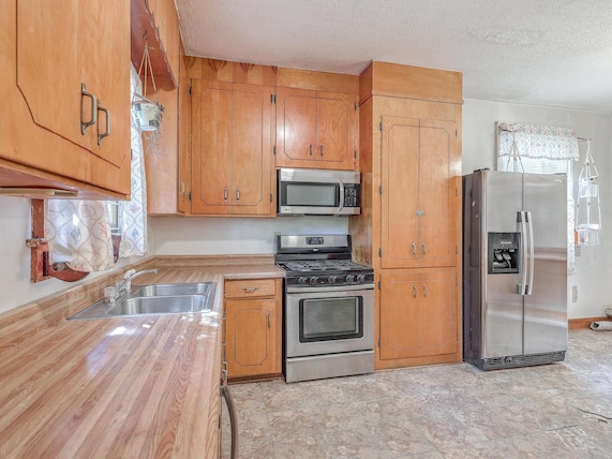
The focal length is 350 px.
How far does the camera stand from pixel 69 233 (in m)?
1.37

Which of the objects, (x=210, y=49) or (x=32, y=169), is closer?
(x=32, y=169)

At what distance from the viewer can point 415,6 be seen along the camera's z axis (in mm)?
2251

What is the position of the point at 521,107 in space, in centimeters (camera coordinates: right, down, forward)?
(251, -142, 409)

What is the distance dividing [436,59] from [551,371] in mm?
2854

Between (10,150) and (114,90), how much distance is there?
20.6 inches

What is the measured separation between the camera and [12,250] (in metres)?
1.21

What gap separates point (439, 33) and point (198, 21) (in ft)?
5.66

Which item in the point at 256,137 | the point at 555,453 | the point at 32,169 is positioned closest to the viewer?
the point at 32,169

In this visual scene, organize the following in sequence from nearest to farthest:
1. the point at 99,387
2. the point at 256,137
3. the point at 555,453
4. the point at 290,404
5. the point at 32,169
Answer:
the point at 32,169 < the point at 99,387 < the point at 555,453 < the point at 290,404 < the point at 256,137

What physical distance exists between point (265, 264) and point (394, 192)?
4.43ft

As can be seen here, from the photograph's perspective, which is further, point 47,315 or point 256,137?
point 256,137

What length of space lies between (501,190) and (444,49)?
1.27m

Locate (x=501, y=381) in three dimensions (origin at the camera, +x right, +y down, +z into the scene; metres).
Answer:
(1.58, 1.23, 2.84)

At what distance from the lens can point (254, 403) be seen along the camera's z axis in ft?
8.19

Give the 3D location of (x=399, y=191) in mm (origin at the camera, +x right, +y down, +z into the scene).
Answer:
(823, -335, 3102)

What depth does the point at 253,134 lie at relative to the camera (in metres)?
3.08

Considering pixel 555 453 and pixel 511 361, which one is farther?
pixel 511 361

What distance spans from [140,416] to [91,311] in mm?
1055

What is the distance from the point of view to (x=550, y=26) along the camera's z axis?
8.09 feet

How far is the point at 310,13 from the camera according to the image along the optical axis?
2.34 m

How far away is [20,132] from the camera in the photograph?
55cm

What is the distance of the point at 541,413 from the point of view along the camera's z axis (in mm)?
2346
